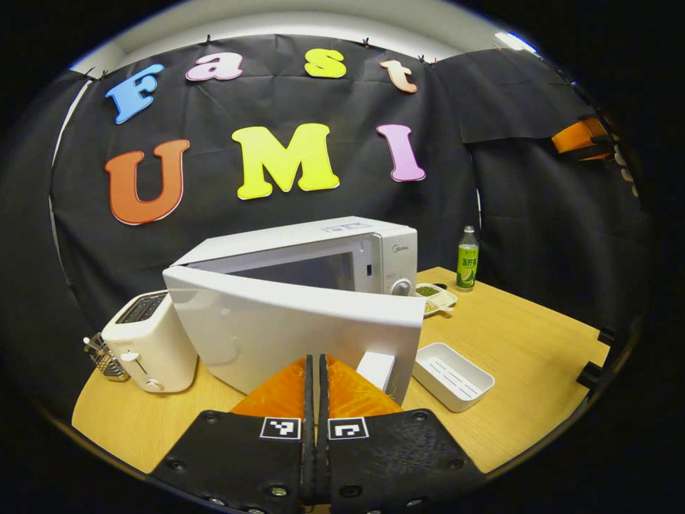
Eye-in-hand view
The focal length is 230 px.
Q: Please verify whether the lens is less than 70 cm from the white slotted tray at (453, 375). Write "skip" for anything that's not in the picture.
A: yes
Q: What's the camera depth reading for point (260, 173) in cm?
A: 64.7
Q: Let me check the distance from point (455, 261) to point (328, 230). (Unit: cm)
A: 72.8
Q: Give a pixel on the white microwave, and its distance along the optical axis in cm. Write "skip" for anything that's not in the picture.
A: (359, 246), 37.5 cm
